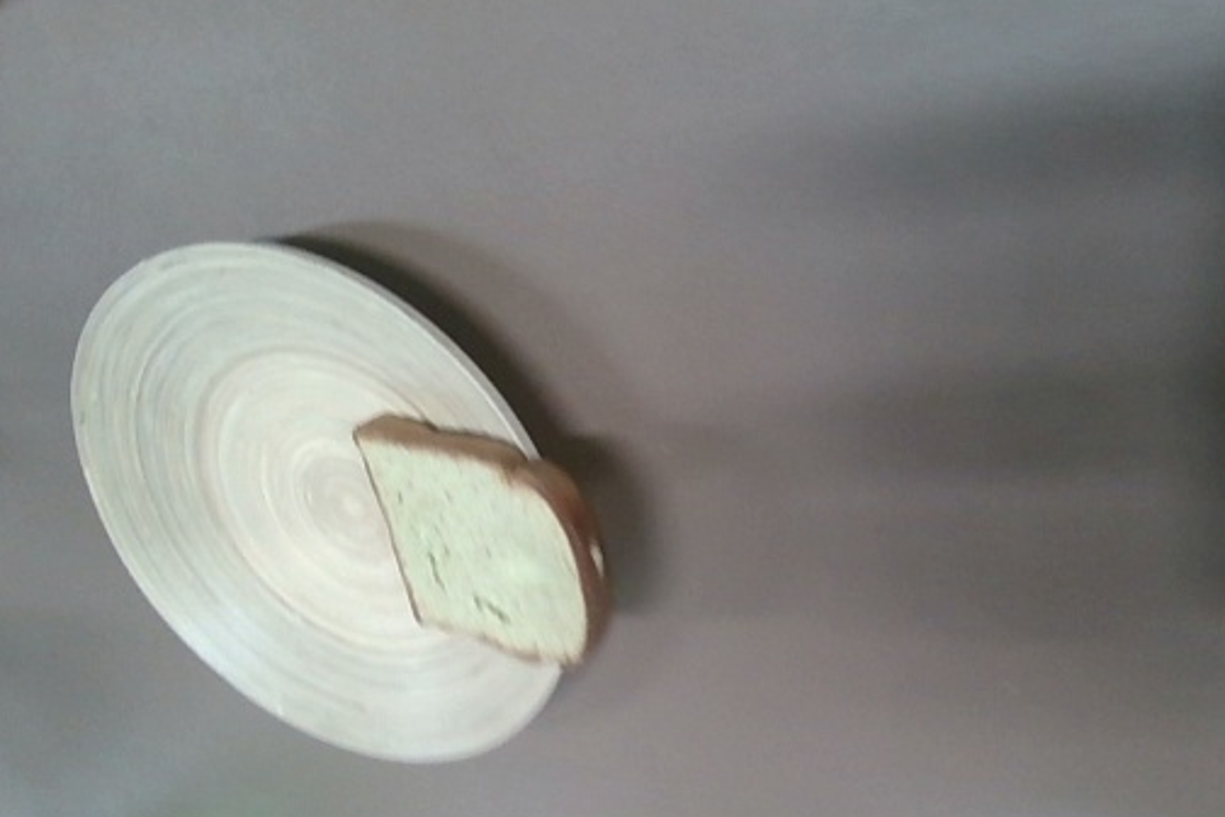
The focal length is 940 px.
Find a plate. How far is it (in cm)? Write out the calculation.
Position in the image: (232, 361)
Edges: (112, 286), (536, 710)
Apparent size = sqrt((536 - 112)**2 + (710 - 286)**2) = 600 px
Real size ~ 30.1 cm
Distance = focal length * real size / apparent size = 940 * 30.1 / 600 = 47.2 cm
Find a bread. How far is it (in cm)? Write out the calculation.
Position in the image: (492, 526)
Edges: (459, 434), (536, 659)
Apparent size = sqrt((536 - 459)**2 + (659 - 434)**2) = 238 px
Real size ~ 11.8 cm
Distance = focal length * real size / apparent size = 940 * 11.8 / 238 = 46.6 cm
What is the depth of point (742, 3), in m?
0.34
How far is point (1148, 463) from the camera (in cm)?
37.7
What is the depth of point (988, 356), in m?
0.38
